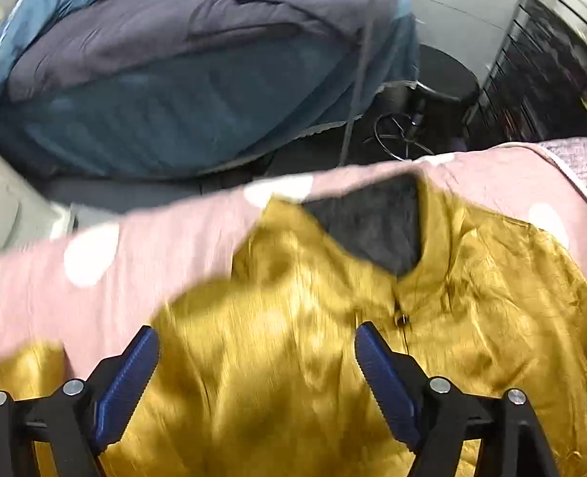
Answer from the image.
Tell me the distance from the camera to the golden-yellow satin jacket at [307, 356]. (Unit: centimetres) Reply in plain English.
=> About 16.0 cm from the camera.
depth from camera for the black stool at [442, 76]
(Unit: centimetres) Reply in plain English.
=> Looks like 74.7 cm.
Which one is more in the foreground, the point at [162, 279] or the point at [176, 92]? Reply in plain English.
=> Should be the point at [162, 279].
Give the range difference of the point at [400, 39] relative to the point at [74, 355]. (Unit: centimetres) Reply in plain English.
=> 35.9 cm farther.
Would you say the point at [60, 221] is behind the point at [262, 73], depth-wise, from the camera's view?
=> Yes
